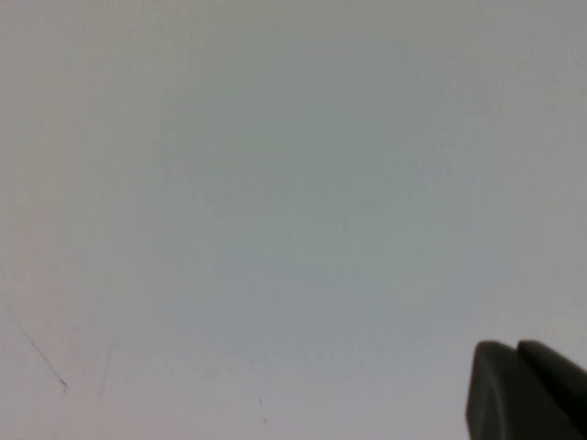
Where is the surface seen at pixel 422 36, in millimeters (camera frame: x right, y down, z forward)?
(85, -128, 367)

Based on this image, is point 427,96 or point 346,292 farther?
point 346,292

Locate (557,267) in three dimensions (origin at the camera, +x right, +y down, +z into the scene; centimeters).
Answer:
(17.8, 2.4, 37.6)

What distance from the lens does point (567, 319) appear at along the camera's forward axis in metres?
0.38

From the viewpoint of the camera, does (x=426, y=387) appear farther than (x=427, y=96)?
Yes

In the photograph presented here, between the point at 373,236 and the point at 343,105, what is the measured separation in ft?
0.31

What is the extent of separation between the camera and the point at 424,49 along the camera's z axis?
368 mm

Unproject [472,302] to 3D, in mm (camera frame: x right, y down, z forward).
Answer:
(126, 49, 389)

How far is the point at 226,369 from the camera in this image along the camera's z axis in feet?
1.43

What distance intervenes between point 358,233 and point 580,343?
0.17 meters

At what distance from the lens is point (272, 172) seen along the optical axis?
40.0 centimetres

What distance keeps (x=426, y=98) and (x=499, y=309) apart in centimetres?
15.3

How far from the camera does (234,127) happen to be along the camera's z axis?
398 mm

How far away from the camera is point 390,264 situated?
0.40m

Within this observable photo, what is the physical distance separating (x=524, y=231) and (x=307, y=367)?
183 mm

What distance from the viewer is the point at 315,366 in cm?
42.2

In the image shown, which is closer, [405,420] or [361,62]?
[361,62]

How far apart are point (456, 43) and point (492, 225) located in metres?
0.12

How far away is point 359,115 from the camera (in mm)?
382

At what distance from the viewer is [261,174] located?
40.1 centimetres

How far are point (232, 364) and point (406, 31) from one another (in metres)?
0.27
